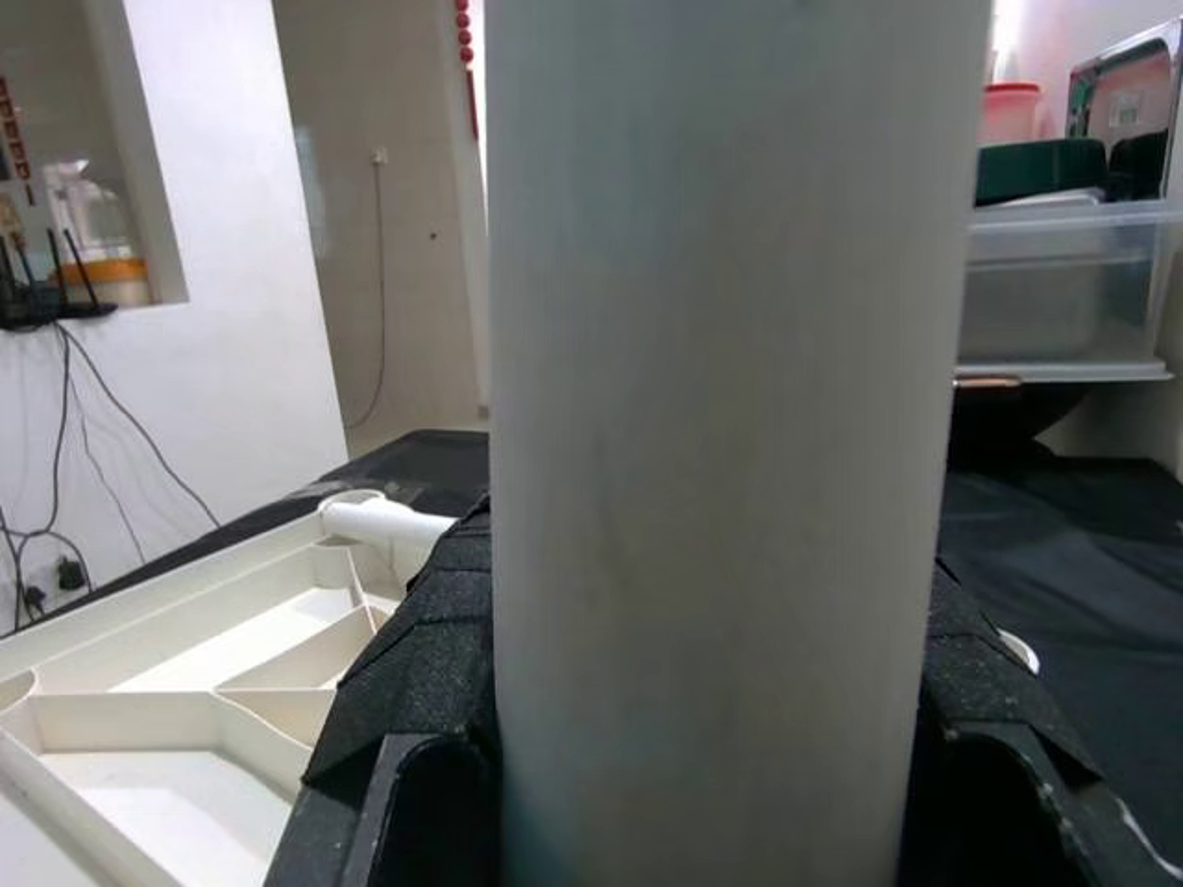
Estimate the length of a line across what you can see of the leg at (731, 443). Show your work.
True size ~ 3.6 cm
Edges: (490, 443), (945, 443)
Apparent size = 945 - 490 = 455 px
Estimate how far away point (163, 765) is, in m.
0.290
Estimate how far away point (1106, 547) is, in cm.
47.7
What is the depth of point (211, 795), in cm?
27.2
